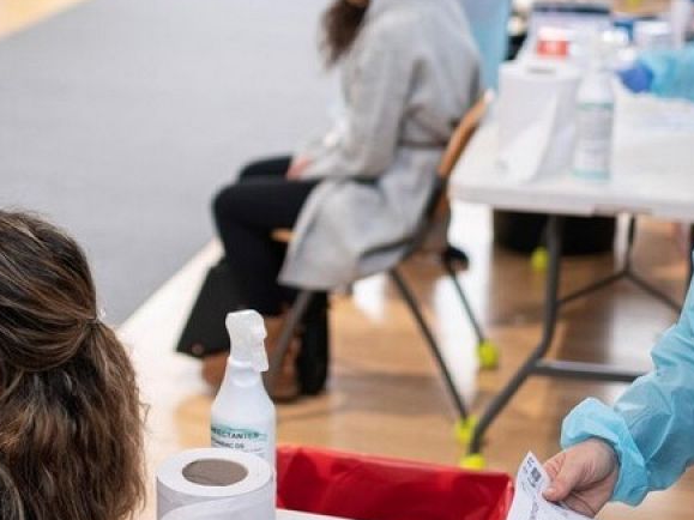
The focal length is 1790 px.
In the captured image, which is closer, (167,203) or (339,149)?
(339,149)

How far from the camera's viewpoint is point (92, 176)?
21.2 ft

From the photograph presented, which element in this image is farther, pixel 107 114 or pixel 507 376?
pixel 107 114

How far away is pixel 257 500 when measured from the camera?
6.85 ft

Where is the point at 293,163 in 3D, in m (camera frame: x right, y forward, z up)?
(-0.15, 4.96, 0.27)

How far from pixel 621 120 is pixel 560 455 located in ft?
8.60

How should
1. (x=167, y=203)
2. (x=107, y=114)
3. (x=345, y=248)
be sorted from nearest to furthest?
(x=345, y=248) < (x=167, y=203) < (x=107, y=114)

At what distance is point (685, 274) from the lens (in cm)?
579

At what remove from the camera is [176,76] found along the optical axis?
815 cm

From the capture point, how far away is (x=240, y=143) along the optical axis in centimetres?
707

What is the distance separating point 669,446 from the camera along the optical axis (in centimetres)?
223

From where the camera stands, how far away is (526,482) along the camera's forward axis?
2.10 meters

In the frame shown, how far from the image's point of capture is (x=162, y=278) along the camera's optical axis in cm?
547

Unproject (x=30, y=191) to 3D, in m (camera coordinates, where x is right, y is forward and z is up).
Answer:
(-1.11, 6.24, 0.24)

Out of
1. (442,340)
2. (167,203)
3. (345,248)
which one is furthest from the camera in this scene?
(167,203)

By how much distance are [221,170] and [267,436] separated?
4374 mm

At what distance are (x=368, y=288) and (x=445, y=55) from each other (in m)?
1.22

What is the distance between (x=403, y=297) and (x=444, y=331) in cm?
17

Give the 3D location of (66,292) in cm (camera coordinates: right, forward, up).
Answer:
(-33, 211, -4)

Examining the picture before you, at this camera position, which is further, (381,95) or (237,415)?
(381,95)

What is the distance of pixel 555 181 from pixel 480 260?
171 cm

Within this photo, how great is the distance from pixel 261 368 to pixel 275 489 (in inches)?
6.3

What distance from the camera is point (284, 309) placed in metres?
4.69
